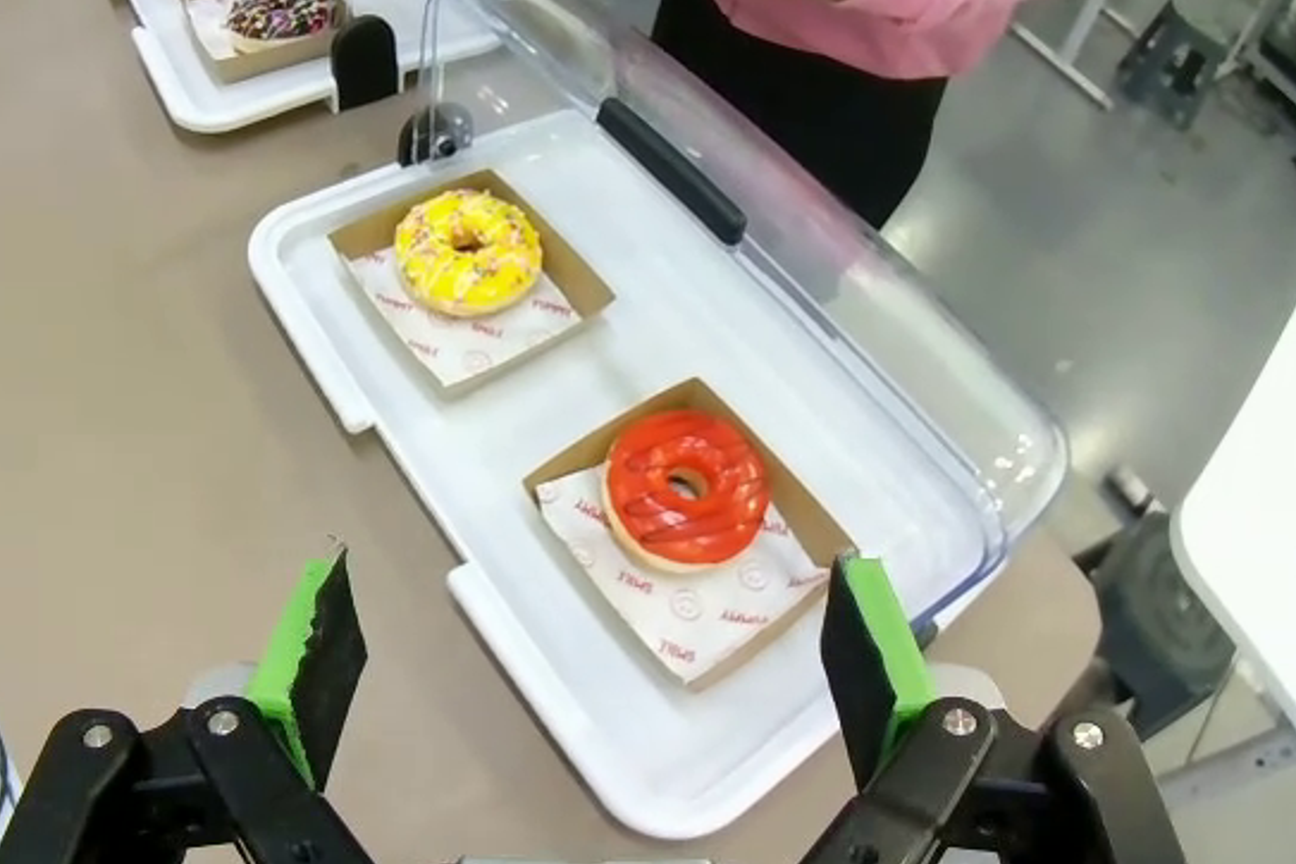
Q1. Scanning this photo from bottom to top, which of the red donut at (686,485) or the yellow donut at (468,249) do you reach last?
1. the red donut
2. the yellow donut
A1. 2. the yellow donut

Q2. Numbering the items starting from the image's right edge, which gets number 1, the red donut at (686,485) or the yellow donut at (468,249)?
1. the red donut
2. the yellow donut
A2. 1. the red donut

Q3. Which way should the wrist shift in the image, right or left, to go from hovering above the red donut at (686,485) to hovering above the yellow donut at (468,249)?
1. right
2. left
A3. 2. left

